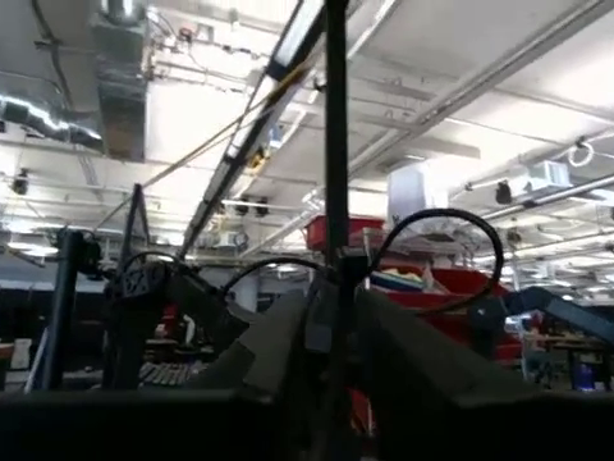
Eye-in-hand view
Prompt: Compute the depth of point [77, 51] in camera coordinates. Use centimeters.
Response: Somewhere near 272.4 cm.

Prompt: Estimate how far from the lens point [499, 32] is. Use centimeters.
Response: 261.9 cm or so.

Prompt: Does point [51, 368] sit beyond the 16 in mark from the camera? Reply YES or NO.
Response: YES

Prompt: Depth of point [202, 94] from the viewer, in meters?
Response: Somewhere near 3.164 m.

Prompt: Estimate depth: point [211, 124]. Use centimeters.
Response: Looks like 352.1 cm.

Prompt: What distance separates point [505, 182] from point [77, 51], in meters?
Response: ~4.060 m

